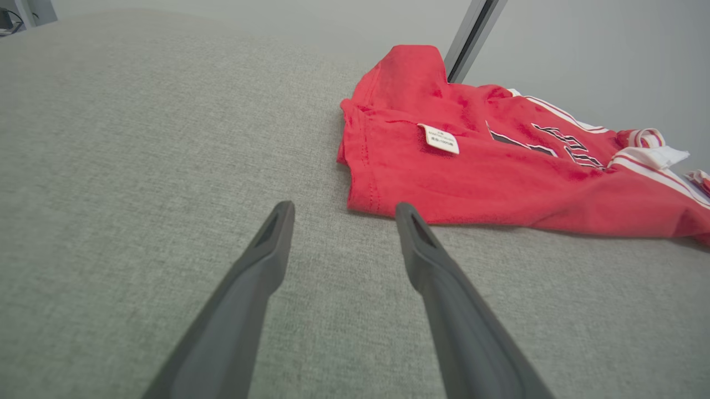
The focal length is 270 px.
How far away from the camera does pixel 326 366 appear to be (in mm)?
109

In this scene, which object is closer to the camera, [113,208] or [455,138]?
[113,208]

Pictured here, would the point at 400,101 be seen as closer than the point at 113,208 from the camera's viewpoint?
No

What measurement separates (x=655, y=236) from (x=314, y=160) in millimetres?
285

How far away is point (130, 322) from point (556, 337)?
0.199 meters

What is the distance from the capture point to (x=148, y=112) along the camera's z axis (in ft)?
0.586

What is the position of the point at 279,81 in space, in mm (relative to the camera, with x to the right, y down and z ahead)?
(-69, -102, 250)

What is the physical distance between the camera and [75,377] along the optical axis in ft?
0.290

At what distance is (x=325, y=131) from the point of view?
208 millimetres

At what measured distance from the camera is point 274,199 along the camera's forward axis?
154 mm

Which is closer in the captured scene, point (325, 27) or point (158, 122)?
point (158, 122)

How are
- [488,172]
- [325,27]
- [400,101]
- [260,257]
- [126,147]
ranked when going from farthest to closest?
[325,27]
[400,101]
[488,172]
[126,147]
[260,257]

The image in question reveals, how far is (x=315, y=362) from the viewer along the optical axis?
10.9cm

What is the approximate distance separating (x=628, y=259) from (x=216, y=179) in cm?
28.9

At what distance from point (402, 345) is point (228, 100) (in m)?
0.204

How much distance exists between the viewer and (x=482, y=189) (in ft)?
0.603

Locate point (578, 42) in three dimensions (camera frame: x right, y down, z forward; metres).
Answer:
(0.515, -0.346, 0.599)

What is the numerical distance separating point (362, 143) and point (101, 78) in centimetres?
20.4

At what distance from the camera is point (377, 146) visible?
0.188 meters

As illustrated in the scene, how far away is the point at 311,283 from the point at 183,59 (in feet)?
0.799

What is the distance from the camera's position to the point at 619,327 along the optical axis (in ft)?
0.495

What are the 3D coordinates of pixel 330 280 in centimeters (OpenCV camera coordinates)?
(-1.1, 4.2, 13.1)

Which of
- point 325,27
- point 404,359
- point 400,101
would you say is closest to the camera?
point 404,359
